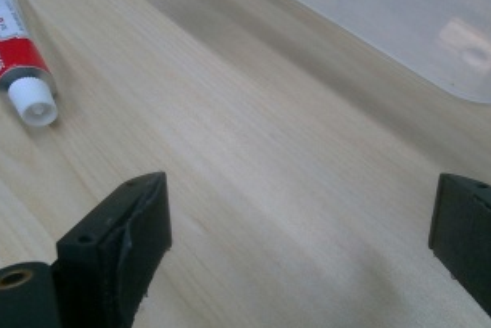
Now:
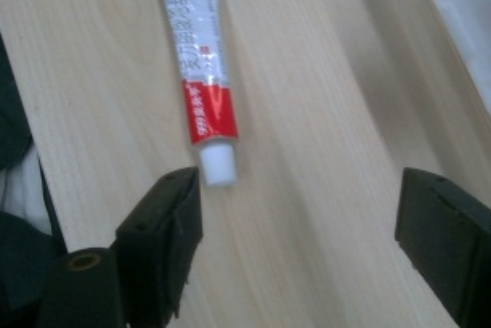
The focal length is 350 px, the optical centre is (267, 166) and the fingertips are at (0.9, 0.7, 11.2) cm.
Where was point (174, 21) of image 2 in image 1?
out of view
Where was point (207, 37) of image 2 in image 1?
[1, 12]
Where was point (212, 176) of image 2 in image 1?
[21, 104]
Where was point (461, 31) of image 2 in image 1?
out of view
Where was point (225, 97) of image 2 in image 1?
[24, 43]
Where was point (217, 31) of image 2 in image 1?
[12, 7]
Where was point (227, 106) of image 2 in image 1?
[27, 48]
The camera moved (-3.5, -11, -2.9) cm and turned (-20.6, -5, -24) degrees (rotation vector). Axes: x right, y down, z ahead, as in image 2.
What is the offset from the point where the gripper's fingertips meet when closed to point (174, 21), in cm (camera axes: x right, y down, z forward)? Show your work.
In image 1: out of view, so can't triangulate
Depth ≈ 15.7 cm
Right of the camera = (x − centre x) × depth / focal length = (174 − 267) × 15.7 / 350 = -4.2 cm
Down from the camera = (y − centre y) × depth / focal length = (21 − 166) × 15.7 / 350 = -6.5 cm
Offset = (right, down, depth) − fingertips = (-4.2, -6.5, 15.7) − (0.9, 0.7, 11.2) = (-5.1, -7.2, 4.5) cm
Between the fingers? no
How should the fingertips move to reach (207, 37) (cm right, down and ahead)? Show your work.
In image 1: (1, 12)
Lens distortion: small
Without the rotation = (1, 12) rotated by (20.6, 5, 24) degrees = (102, -286)
Parallax in y = -286 − 37 = -323 px
Pixels from centre = -286 − 166 = -452 px
Depth = (focal length × move down − pixels from centre × move ahead) / parallax = (350 × (-11) − (-452) × (-2.9)) / (-323) = (-3850 − 1310.8) / (-323) = -5160.8 / (-323) = 16.0 cm
Right of the camera = (x − centre x) × depth / focal length = (207 − 267) × 16.0 / 350 = -2.7 cm
Down from the camera = (y − centre y) × depth / focal length = (37 − 166) × 16.0 / 350 = -5.9 cm
Offset = (right, down, depth) − fingertips = (-2.7, -5.9, 16.0) − (0.9, 0.7, 11.2) = (-3.6, -6.6, 4.8) cm
Between the fingers? no
